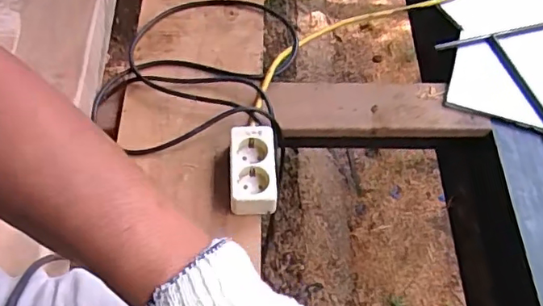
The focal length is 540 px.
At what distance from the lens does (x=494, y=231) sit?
0.89m

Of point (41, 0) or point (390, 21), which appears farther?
point (390, 21)

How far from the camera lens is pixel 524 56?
34.09 inches

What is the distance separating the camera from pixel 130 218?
27.7 centimetres

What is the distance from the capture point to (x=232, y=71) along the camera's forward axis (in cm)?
77.7

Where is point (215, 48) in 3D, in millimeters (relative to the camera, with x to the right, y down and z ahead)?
(-84, -157, 811)

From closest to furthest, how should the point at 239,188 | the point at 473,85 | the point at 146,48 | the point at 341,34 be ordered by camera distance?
the point at 239,188
the point at 146,48
the point at 473,85
the point at 341,34

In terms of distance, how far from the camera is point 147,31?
830 mm

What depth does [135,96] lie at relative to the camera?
2.507 feet

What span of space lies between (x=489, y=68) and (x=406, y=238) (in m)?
0.82

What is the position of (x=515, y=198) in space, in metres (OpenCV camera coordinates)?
(0.325, 0.061, 0.730)

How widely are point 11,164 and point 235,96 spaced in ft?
1.66

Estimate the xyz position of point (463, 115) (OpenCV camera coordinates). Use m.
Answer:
(0.280, -0.055, 0.799)

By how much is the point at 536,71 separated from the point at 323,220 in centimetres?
98.3

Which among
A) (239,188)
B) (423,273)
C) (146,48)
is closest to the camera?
(239,188)

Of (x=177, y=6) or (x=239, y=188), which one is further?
(x=177, y=6)

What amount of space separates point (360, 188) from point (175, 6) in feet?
3.76

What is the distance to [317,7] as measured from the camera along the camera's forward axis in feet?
7.89

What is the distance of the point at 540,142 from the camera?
77.5 cm

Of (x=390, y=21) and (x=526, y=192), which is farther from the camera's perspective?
(x=390, y=21)

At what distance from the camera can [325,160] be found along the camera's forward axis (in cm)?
188.3

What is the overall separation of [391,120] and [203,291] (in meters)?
0.57

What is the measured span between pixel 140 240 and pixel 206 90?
1.663 feet
